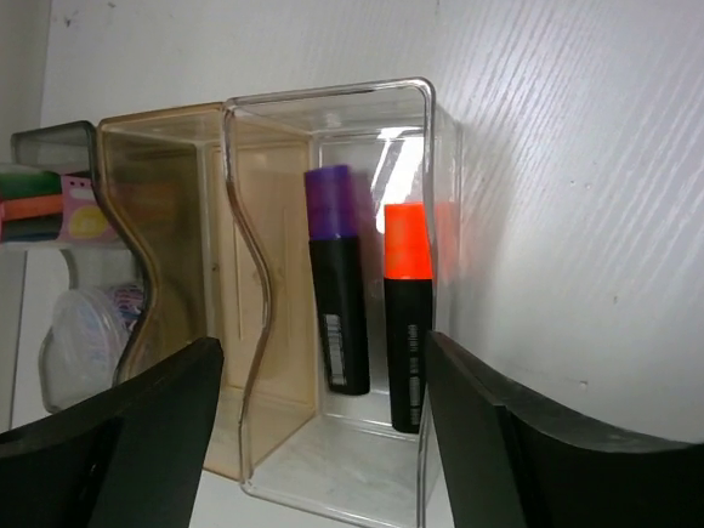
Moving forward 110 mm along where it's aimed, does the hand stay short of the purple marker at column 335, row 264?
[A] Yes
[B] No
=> [B] No
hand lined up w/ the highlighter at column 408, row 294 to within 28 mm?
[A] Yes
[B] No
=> [B] No
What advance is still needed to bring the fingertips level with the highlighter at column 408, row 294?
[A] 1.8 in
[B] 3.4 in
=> [A] 1.8 in
